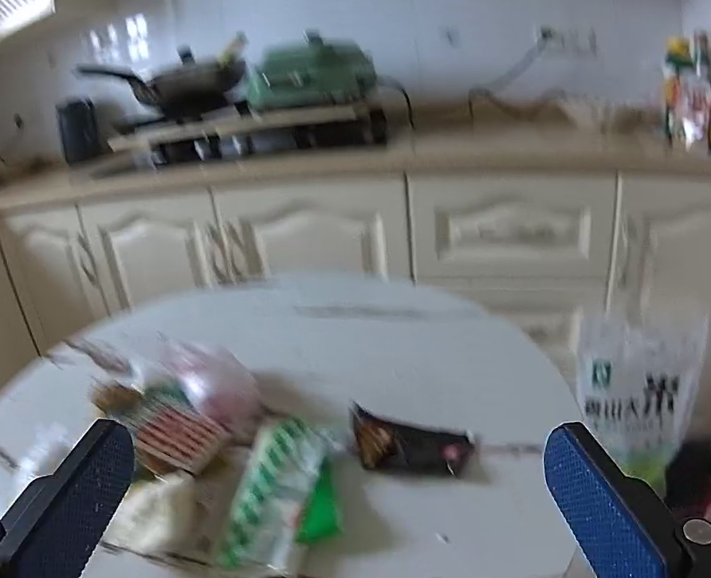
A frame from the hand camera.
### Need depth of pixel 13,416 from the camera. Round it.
Roughly 40 cm.

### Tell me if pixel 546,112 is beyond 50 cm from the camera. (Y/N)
Y

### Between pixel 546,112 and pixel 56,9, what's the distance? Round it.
It comes to 154 cm.

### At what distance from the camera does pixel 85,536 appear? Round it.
Looks like 8 cm.

